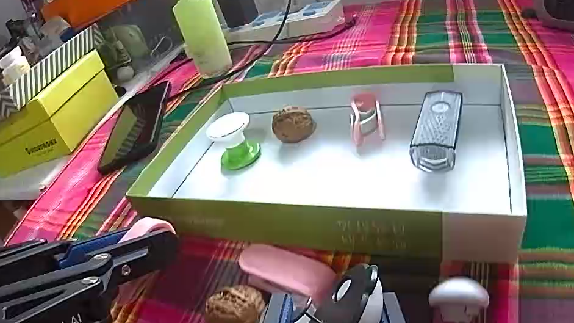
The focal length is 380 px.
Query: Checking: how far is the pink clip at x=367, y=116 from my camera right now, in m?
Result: 0.26 m
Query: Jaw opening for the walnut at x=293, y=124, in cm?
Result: 3 cm
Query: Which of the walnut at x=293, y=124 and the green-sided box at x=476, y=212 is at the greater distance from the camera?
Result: the walnut
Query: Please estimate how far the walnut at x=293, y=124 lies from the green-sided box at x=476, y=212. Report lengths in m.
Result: 0.16 m
